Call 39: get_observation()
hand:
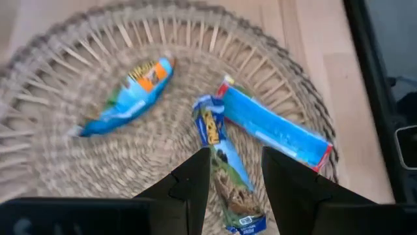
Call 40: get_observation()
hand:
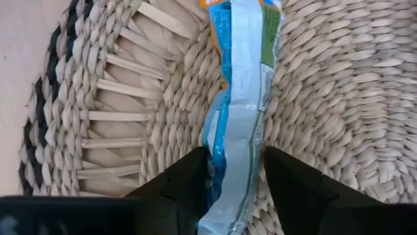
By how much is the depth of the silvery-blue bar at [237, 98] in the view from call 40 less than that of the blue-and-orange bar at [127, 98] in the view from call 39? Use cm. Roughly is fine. 12 centimetres.
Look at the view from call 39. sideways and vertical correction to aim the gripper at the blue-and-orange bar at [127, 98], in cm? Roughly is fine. Left by 9 centimetres / up by 0 centimetres.
